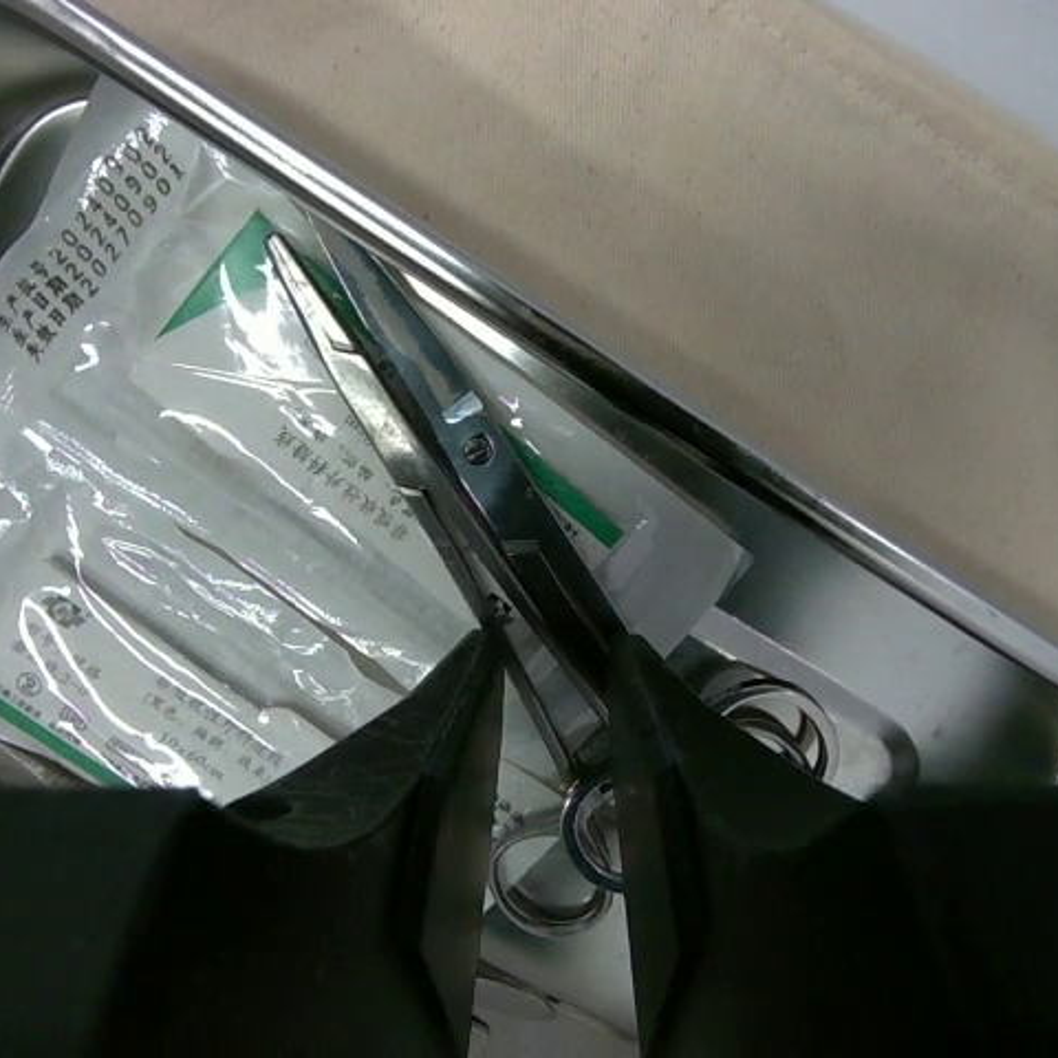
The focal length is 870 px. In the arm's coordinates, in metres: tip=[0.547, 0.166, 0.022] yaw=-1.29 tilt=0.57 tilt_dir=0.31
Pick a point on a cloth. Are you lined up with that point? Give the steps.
Cloth: at (783, 219)
Spot straight below the gripper: (538, 631)
Error right in the picture ~ 0.038 m
Error up in the picture ~ 0.068 m
Picture right, in the arm's axes = (cos(yaw), sin(yaw)) = (cos(-1.29), sin(-1.29)) = (0.277, -0.961)
Picture up, in the arm's axes = (-sin(yaw), cos(yaw)) = (0.961, 0.277)
Move = error right * picture right + error up * picture up = 0.038 * (0.277, -0.961) + 0.068 * (0.961, 0.277) = (0.076, -0.018) m
Goal = tip + move = (0.547, 0.166) + (0.076, -0.018) = (0.623, 0.148) m
Distance to move = sqrt(0.076**2 + (-0.018)**2) = 0.078 m
Lined up (within 0.02 m)? 0.078 >= 0.02, so no
